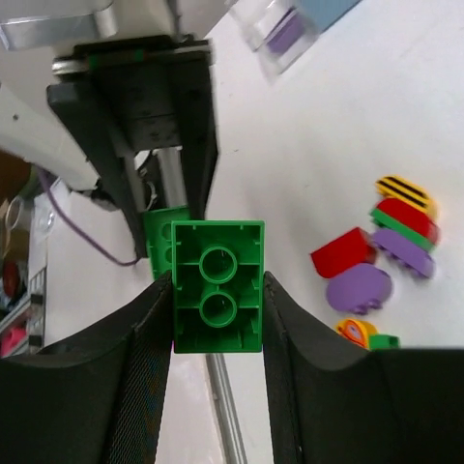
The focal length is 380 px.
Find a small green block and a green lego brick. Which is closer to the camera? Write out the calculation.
Small green block: at (383, 219), depth ≈ 38.5 cm
Green lego brick: at (217, 270), depth ≈ 14.0 cm
Depths: 14.0 < 38.5
Answer: green lego brick
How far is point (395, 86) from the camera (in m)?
0.449
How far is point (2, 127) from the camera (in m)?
0.449
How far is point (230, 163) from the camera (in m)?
0.611
